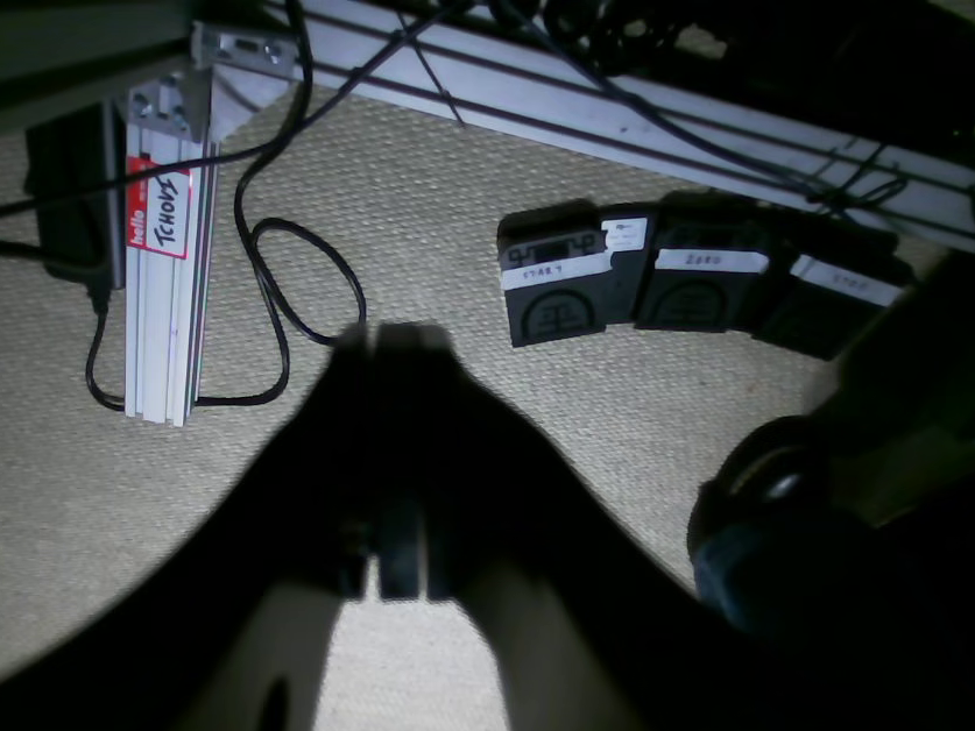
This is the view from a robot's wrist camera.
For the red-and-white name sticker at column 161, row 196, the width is 2 inches.
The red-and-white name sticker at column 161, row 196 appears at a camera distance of 21 inches.
